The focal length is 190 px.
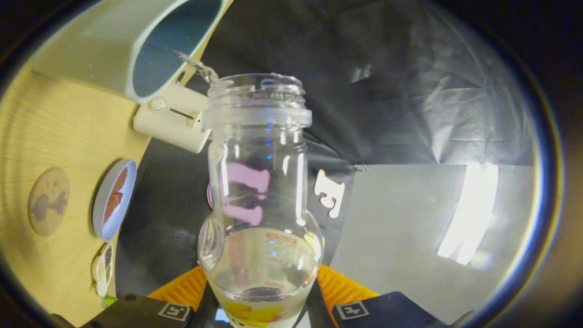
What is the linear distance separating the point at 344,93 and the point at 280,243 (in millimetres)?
882

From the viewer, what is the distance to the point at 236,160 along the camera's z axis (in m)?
0.07

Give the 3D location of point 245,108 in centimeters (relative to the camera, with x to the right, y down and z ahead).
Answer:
(-1.6, -2.4, 6.6)

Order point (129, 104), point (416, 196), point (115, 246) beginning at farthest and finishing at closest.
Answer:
point (416, 196) > point (115, 246) > point (129, 104)

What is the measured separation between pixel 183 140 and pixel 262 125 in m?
0.34

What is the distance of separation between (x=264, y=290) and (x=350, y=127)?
1.12 metres

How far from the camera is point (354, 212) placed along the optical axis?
173.6 centimetres

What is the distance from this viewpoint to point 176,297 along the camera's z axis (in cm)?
6.2

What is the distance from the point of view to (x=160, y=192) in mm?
649

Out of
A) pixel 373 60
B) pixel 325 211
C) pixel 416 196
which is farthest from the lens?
pixel 416 196

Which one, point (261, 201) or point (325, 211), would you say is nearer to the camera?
point (261, 201)

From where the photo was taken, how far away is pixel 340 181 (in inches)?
62.02

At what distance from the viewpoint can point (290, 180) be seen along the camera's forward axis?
0.250 feet

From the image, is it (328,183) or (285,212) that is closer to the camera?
(285,212)

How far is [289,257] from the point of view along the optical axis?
73mm

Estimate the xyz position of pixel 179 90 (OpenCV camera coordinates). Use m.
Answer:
(-0.241, -0.200, 0.344)

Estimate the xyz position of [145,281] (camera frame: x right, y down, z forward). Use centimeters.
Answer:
(-60.5, 55.9, 46.2)

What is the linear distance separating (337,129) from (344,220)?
0.90 m

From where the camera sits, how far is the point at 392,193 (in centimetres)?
176.5

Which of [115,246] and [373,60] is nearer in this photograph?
[115,246]

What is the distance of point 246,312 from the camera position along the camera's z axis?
69 mm

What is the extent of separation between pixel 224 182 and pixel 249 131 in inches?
1.00

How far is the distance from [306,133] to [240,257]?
1268mm
